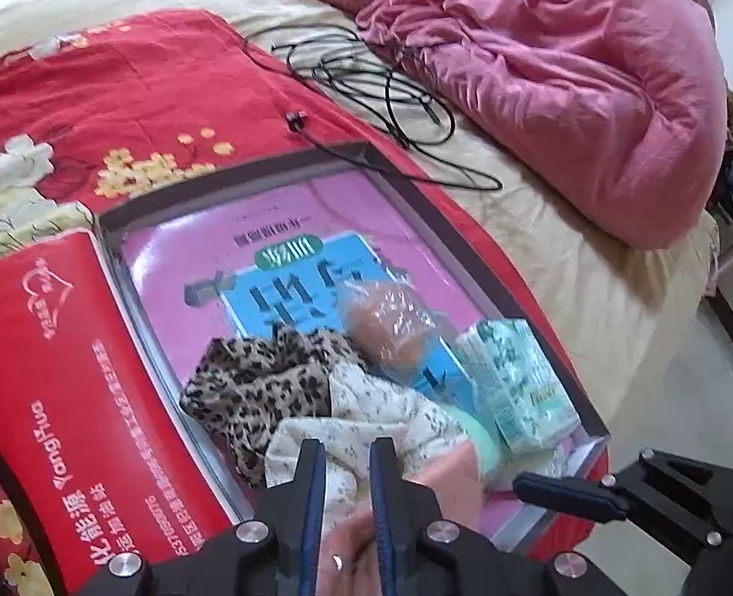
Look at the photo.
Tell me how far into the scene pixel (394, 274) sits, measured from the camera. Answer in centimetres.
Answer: 29.9 cm
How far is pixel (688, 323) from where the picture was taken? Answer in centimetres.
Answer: 51.5 cm
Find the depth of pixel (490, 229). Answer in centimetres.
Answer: 37.8 cm
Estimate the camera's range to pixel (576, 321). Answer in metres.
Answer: 0.353 m
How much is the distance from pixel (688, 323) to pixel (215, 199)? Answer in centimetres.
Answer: 67.0 cm
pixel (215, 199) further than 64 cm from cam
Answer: no
